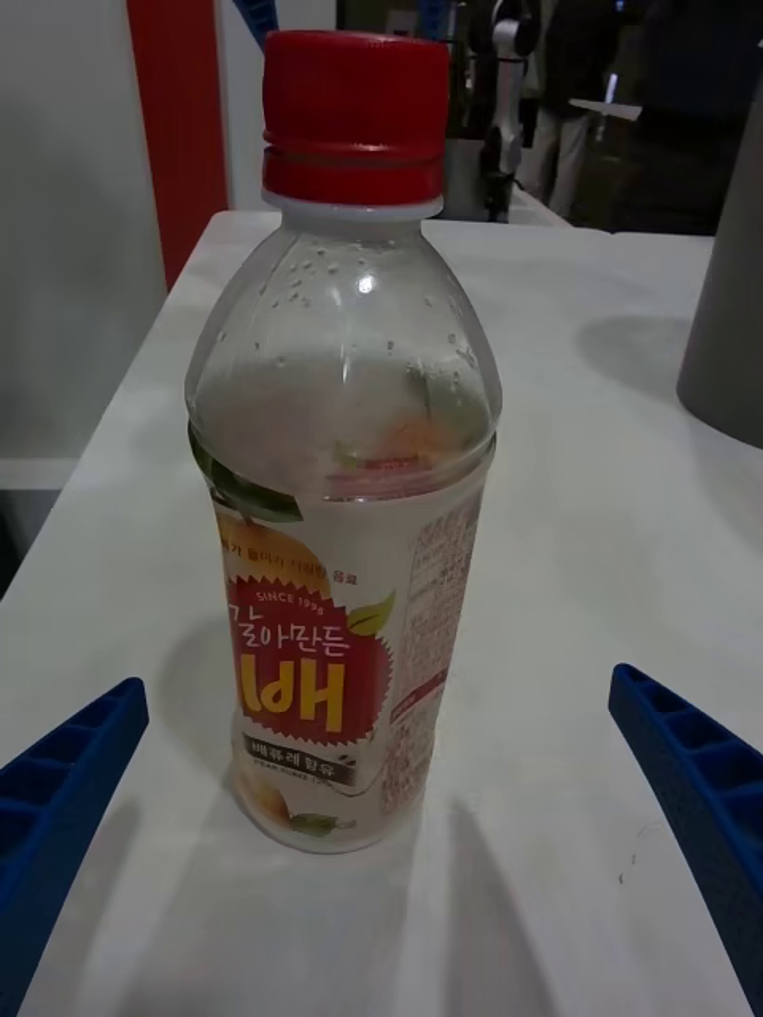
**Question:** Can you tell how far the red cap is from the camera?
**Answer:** 3.6 inches

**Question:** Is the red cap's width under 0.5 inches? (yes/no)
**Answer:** no

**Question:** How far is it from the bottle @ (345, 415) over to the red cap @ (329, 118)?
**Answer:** 1.7 inches

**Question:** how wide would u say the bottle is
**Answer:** 2.3 inches

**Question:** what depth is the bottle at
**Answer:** 4.1 inches

